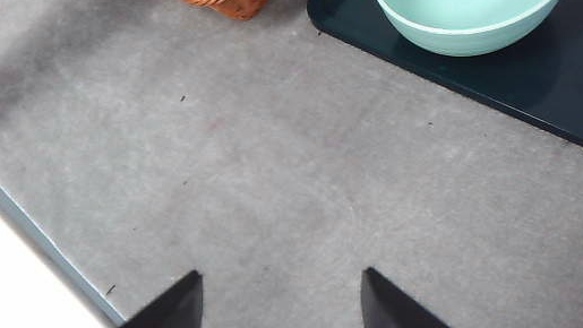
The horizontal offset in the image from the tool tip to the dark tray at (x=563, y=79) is 6.9in to the right.
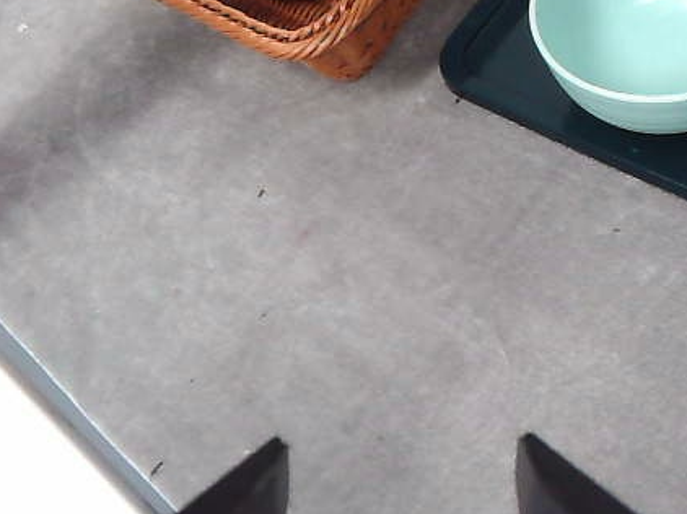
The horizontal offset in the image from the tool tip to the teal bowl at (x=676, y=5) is 5.5in to the right.
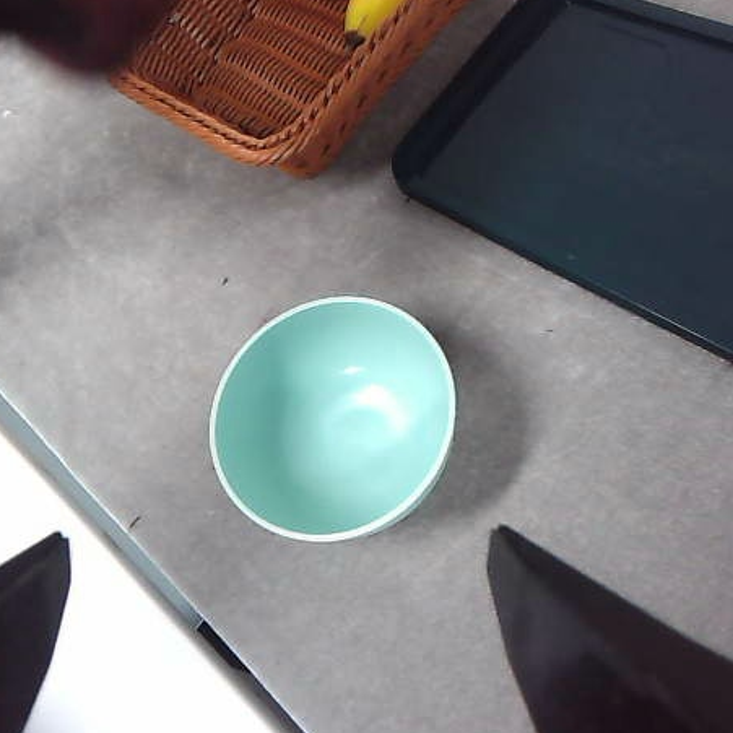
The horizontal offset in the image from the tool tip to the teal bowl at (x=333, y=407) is 1.1in to the right.
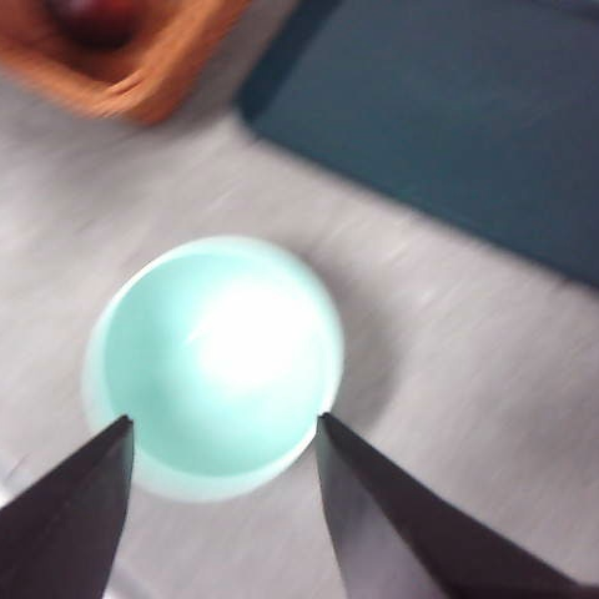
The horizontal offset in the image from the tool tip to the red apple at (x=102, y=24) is 3.2in to the left.
